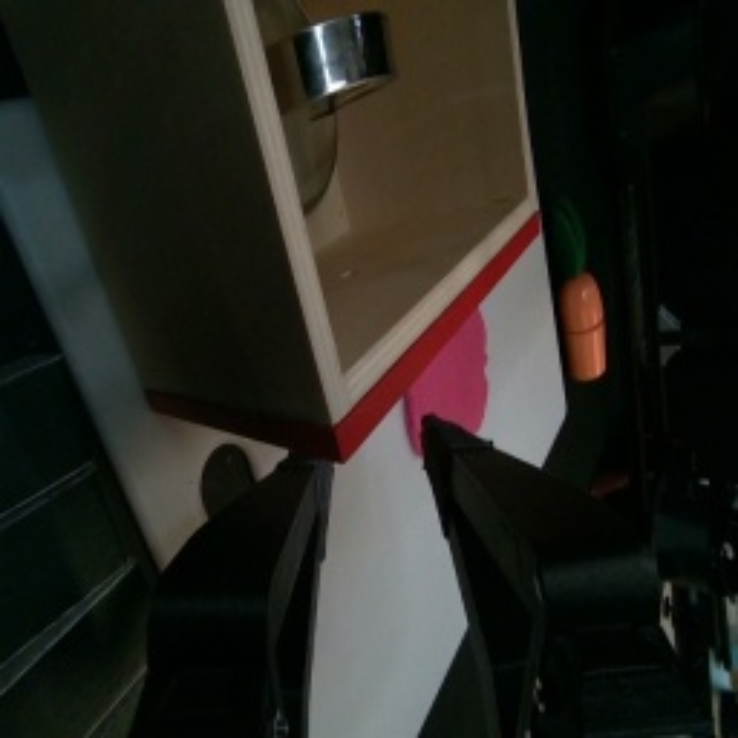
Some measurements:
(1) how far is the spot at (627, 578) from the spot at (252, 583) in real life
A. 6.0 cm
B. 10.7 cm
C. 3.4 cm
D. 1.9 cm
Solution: A.
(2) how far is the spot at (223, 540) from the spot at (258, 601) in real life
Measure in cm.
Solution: 1.6 cm.
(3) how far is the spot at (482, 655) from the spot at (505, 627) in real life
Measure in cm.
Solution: 0.7 cm.
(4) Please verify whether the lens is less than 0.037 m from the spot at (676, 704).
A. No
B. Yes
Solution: A.
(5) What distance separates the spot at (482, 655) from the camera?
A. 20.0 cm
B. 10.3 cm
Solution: B.
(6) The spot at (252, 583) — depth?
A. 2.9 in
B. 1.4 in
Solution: A.
